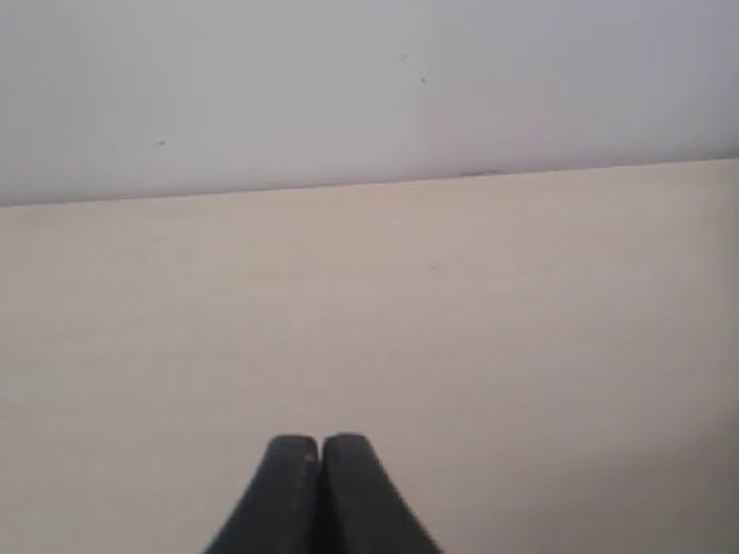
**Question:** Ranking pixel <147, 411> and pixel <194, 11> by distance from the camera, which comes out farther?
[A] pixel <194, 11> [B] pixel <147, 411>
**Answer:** [A] pixel <194, 11>

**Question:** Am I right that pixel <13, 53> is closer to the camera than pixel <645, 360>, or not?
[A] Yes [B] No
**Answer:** [B] No

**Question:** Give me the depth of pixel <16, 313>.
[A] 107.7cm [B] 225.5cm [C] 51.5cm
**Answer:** [C] 51.5cm

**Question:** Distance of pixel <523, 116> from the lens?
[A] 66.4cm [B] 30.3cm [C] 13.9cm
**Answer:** [A] 66.4cm

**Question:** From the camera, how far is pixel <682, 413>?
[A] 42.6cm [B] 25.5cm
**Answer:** [A] 42.6cm

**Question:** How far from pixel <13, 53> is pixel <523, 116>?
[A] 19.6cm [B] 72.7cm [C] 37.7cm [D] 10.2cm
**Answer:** [C] 37.7cm

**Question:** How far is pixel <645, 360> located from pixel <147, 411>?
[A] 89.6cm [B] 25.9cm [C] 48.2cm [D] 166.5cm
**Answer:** [B] 25.9cm

